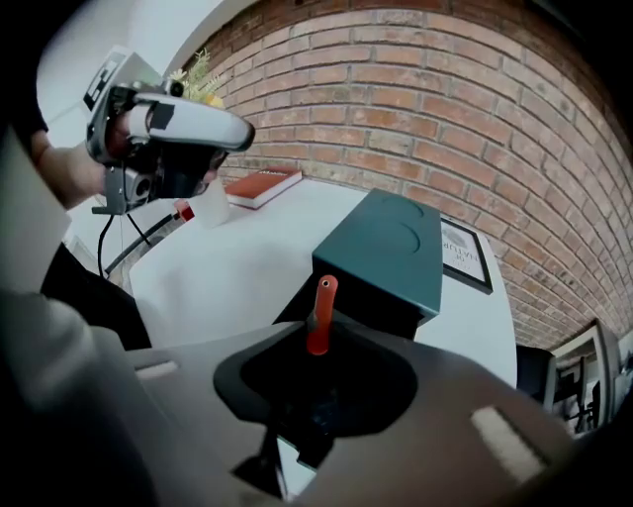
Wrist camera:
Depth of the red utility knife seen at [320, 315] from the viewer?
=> 10.2 cm
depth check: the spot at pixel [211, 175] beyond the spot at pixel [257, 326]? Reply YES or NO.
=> NO
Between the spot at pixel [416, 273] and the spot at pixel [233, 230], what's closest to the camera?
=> The spot at pixel [416, 273]
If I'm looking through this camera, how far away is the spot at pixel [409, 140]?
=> 29.7 cm
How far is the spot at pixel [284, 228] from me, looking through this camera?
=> 32.4 cm
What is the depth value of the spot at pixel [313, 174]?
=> 50.9 cm
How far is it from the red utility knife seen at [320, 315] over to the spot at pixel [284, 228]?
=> 25.5 cm
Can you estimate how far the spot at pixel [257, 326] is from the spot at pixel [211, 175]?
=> 18.7 cm
